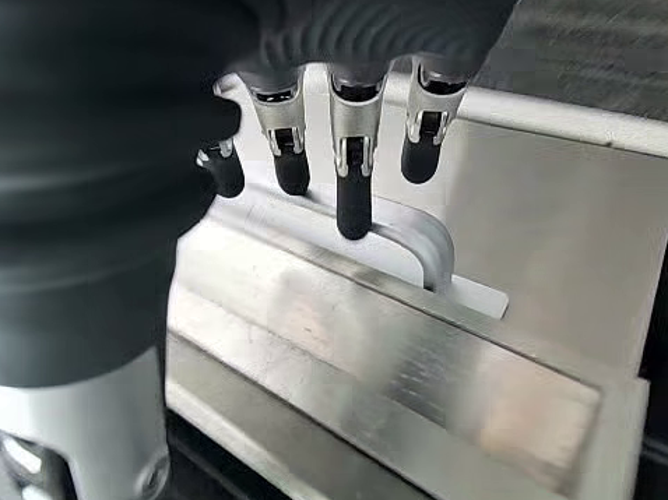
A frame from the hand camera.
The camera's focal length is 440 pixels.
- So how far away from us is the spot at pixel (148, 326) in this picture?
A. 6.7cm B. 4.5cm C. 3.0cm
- A. 6.7cm
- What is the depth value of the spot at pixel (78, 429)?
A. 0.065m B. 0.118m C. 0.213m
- A. 0.065m
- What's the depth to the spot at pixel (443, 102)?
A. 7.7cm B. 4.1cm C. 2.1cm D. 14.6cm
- D. 14.6cm
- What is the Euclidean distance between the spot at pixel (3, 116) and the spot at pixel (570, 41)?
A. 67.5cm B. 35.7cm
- A. 67.5cm
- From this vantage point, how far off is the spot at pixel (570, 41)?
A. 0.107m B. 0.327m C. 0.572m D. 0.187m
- C. 0.572m
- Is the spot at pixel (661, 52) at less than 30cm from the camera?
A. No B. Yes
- A. No
